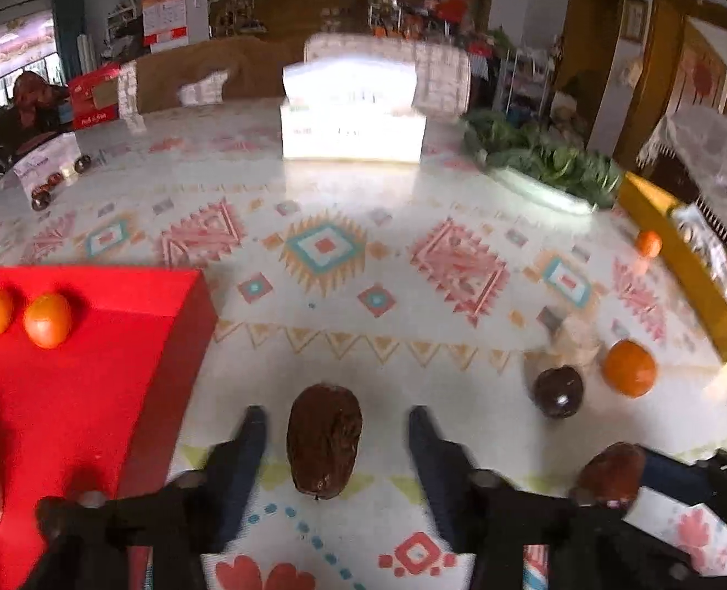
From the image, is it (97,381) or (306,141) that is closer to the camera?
(97,381)

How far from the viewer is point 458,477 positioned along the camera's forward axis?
76 mm

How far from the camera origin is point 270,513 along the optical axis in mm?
107

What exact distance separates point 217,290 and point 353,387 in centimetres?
10.0

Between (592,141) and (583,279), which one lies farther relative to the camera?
(592,141)

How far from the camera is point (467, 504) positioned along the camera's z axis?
6.8 centimetres

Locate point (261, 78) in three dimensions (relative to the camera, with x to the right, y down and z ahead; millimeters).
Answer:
(-230, -525, 662)

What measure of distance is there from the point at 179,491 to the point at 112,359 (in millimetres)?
121

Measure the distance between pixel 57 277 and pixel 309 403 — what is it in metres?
0.177

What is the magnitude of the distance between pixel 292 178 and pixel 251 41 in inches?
24.85

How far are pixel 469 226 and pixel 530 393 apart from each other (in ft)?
0.483

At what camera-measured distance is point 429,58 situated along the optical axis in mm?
671

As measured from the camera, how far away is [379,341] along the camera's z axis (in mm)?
172

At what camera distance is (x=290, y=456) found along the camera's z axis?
0.362ft

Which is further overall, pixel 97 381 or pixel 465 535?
pixel 97 381

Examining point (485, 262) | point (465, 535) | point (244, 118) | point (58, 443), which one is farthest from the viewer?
point (244, 118)

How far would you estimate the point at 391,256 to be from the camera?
0.723 ft

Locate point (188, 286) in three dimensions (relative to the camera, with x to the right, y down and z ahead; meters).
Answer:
(-0.084, -0.005, 0.148)

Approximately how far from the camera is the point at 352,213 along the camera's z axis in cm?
25.4

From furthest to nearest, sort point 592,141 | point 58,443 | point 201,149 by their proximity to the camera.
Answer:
point 592,141 → point 201,149 → point 58,443

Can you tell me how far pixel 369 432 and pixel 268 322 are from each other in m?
0.079

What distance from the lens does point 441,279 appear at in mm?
210

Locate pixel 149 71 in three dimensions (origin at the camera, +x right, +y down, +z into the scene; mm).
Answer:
(-522, -594, 591)
